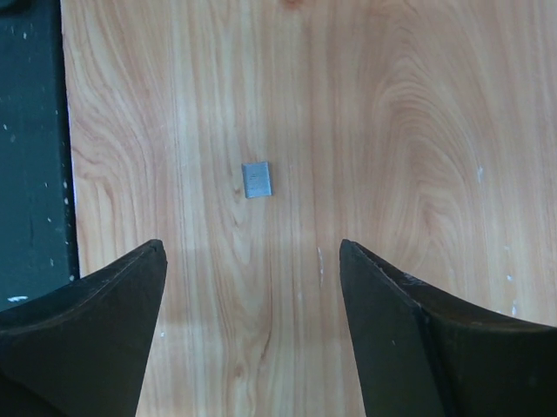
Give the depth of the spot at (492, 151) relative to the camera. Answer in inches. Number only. 7.4
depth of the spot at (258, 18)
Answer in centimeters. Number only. 18.1
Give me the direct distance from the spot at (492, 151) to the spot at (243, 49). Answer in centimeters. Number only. 13.1
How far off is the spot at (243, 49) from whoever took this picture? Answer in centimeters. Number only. 18.1
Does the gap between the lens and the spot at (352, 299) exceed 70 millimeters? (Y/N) Y
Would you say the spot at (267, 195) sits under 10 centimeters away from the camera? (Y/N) N
